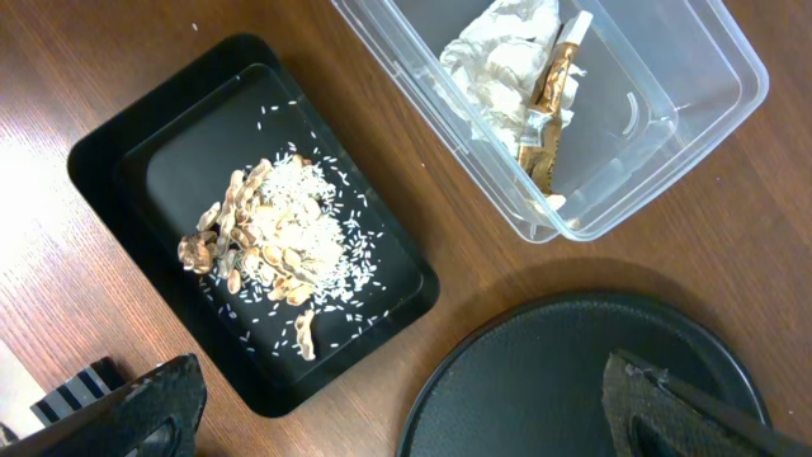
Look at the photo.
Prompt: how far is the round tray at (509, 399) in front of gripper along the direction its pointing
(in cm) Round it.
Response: 21

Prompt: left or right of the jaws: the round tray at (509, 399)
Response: right

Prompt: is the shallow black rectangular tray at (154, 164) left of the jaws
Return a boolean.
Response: true

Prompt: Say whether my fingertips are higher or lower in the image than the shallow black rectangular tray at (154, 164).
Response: lower

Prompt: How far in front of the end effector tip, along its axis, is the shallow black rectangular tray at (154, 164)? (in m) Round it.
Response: 0.28

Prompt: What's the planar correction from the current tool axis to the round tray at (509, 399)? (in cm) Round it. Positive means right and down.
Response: [10, 24]

